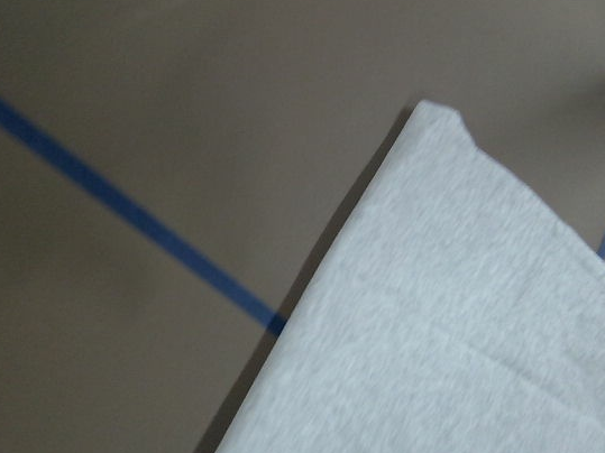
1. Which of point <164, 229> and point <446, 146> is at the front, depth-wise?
Point <164, 229>
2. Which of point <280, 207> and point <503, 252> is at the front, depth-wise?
Point <280, 207>
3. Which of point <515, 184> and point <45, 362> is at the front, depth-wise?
Point <45, 362>
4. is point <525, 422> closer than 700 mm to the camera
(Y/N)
Y
